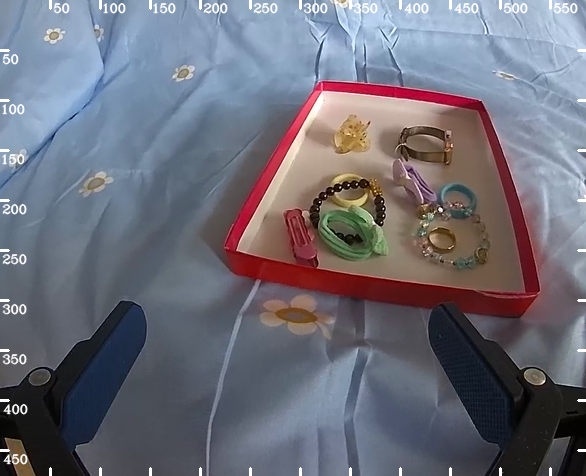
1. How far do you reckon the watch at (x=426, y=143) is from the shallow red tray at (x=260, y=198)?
192 millimetres
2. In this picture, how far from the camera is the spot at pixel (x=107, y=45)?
593 millimetres
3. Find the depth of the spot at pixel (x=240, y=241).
241 millimetres
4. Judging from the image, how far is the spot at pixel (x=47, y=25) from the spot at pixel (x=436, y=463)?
922 millimetres
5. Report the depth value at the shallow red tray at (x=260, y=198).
268 millimetres
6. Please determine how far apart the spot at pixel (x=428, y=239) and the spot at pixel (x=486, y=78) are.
375 millimetres
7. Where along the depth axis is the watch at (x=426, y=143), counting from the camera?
330 millimetres
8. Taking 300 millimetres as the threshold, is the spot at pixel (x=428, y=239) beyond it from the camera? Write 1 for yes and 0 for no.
0
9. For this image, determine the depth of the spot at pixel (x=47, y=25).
489 millimetres
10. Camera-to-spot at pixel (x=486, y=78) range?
429 millimetres
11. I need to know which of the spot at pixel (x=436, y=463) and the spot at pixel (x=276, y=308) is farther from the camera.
The spot at pixel (x=276, y=308)
